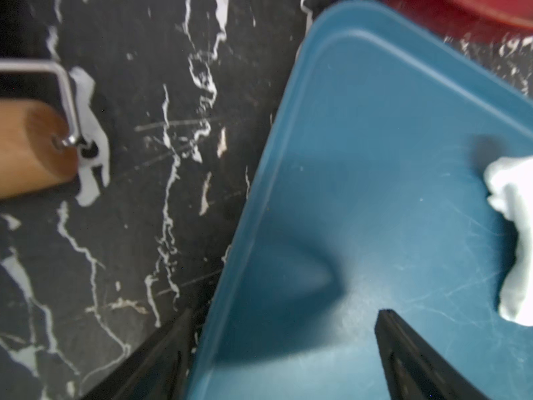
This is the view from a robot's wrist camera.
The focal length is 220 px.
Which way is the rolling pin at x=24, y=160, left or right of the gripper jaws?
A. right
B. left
B. left

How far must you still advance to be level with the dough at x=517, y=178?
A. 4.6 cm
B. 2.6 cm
A. 4.6 cm

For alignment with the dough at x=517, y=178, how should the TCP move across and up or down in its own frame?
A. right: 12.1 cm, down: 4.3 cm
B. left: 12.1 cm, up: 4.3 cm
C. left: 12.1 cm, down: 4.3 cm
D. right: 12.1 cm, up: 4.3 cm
D. right: 12.1 cm, up: 4.3 cm

